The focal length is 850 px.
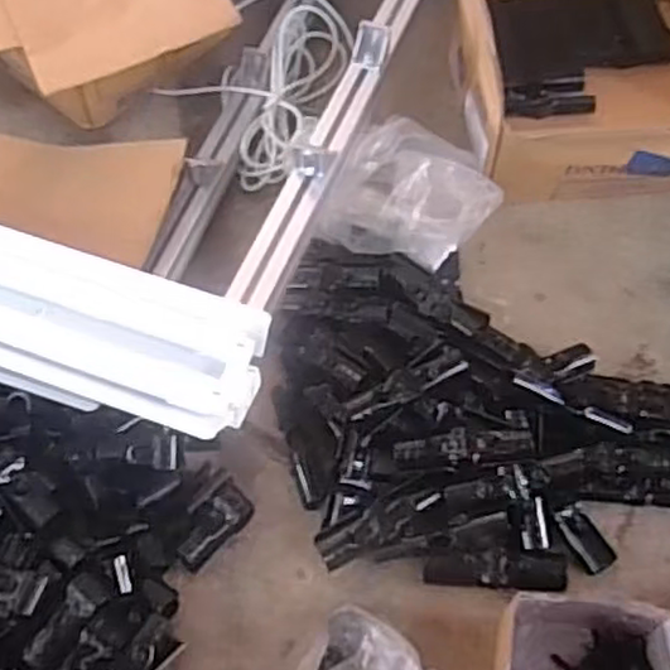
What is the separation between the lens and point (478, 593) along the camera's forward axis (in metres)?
0.805

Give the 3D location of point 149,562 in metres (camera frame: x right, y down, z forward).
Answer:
(-0.170, 0.207, 0.812)

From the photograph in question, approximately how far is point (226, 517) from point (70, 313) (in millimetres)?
243

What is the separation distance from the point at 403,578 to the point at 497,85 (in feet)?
1.737

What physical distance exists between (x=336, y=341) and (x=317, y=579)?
244mm

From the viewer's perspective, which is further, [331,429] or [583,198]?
[583,198]

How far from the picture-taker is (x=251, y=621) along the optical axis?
81.1cm

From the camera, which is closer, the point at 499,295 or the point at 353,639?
the point at 353,639

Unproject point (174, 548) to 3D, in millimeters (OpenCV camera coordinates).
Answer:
(-150, 198, 827)

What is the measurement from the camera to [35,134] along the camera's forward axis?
3.882ft

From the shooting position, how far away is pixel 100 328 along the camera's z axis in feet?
2.481

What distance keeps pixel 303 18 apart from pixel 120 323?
640 millimetres

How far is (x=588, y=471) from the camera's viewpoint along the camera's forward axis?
0.825m

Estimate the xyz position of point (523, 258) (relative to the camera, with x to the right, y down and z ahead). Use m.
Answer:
(0.226, -0.094, 1.021)

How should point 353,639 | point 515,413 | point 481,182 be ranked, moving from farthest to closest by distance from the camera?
point 481,182 → point 515,413 → point 353,639

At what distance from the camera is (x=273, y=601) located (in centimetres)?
81.7

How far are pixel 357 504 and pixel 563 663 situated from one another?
8.86 inches

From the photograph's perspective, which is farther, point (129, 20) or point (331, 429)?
point (129, 20)

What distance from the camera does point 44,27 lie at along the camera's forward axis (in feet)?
3.484

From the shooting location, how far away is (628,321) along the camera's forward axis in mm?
968

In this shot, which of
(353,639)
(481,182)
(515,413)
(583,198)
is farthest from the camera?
(583,198)

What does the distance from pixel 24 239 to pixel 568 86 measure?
0.667 meters

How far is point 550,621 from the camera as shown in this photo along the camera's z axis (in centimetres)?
79.5
